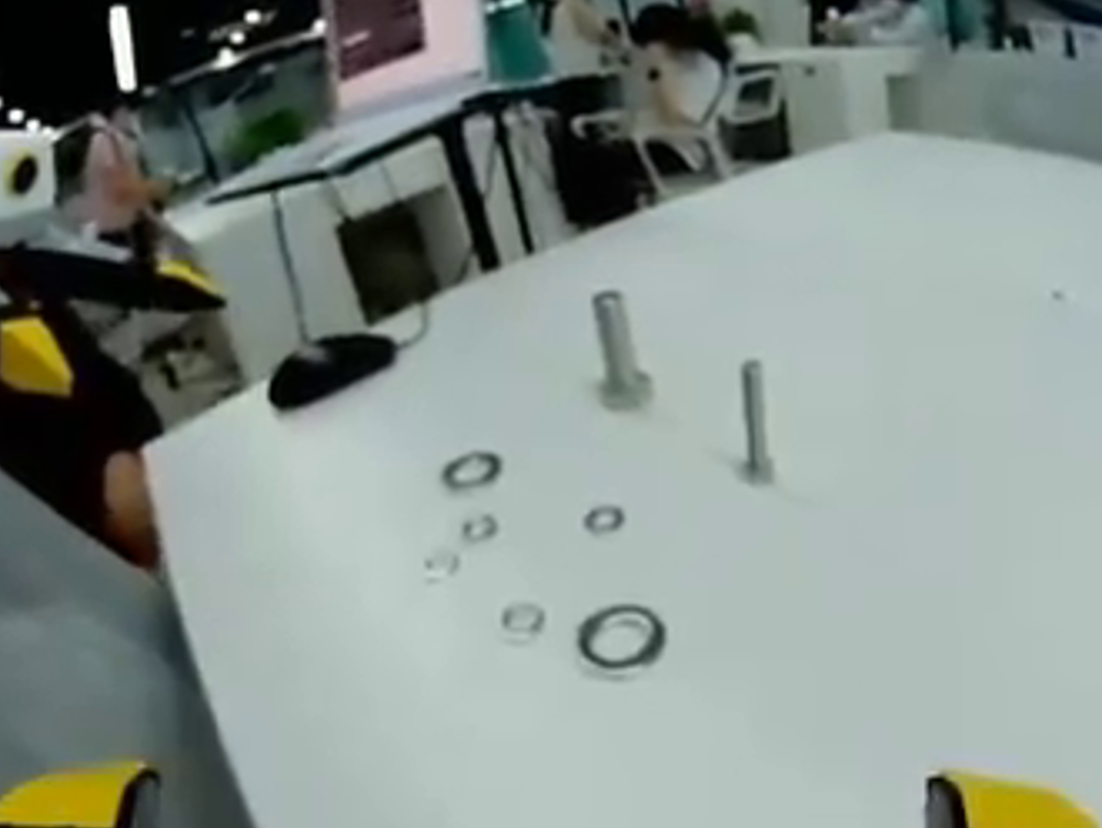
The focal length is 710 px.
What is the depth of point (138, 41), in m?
3.567
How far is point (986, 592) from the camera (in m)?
0.224
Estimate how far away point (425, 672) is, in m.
0.272
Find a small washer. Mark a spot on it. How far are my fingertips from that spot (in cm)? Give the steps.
Where the fingertips would meet: at (529, 797), depth ≈ 12.5 cm
Small washer: at (622, 619), depth ≈ 27.0 cm
Forward = object depth − fingertip depth = 27.0 − 12.5 = 14.5 cm
Right of the fingertips ≈ 4.1 cm
Down from the fingertips ≈ -0.5 cm
Distance = √(forward² + right² + down²) = √(14.5² + 4.1² + (-0.5)²) = 15.1 cm
